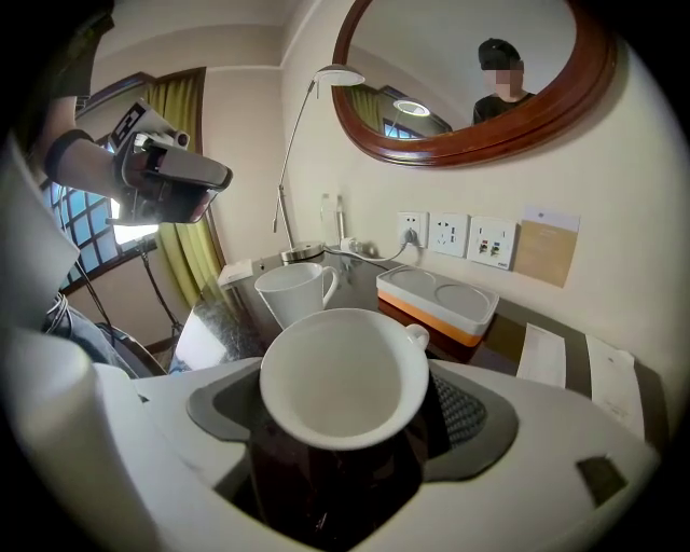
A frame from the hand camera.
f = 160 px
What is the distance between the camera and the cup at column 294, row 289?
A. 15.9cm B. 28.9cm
A
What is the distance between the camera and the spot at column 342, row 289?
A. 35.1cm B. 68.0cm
A
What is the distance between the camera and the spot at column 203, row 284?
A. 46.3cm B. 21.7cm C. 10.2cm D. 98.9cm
D
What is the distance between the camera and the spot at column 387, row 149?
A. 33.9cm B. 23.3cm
A
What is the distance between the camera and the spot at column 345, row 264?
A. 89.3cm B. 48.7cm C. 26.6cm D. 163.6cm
B
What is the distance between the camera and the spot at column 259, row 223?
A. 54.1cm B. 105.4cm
B
